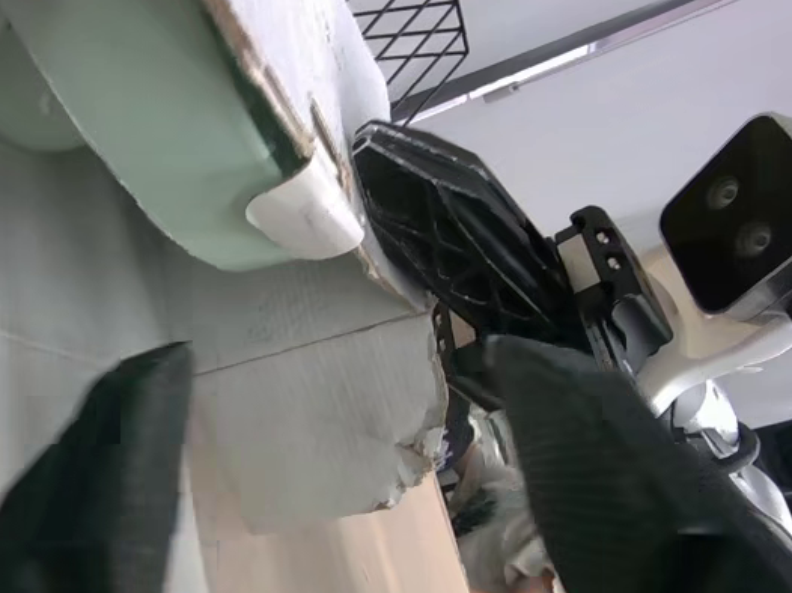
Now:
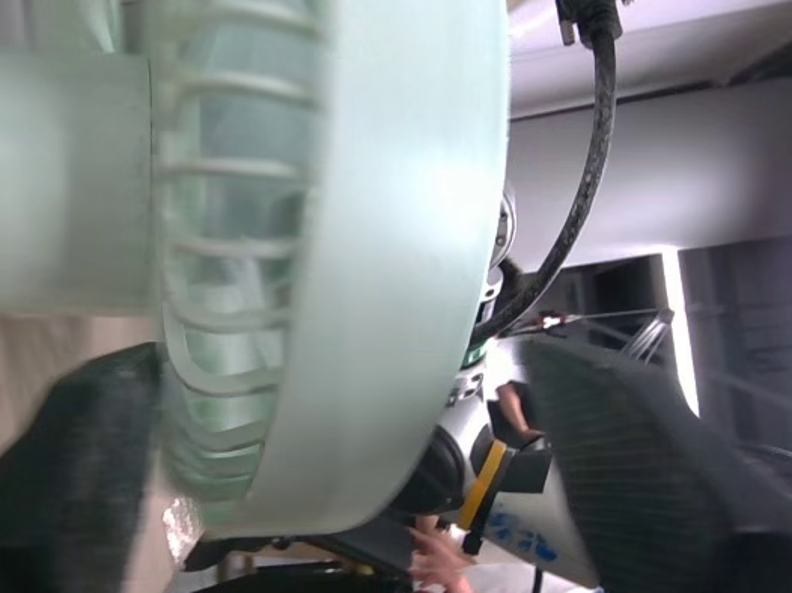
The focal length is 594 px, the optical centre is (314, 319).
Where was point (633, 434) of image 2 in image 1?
on the gripper
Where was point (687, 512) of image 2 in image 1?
on the gripper
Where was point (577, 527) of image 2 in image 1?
on the gripper
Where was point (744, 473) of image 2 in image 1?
on the gripper
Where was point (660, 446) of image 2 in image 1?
on the gripper
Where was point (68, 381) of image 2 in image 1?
on the gripper
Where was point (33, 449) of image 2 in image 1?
on the gripper
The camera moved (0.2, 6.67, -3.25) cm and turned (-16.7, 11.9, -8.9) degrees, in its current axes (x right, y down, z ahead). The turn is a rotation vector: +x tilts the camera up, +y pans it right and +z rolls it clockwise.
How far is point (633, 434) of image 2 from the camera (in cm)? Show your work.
Match in image 1: it moves with the camera, so can't triangulate
Depth by eye ≈ 7.1 cm
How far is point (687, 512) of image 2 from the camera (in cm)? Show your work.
Match in image 1: it moves with the camera, so can't triangulate
Depth by eye ≈ 6.4 cm
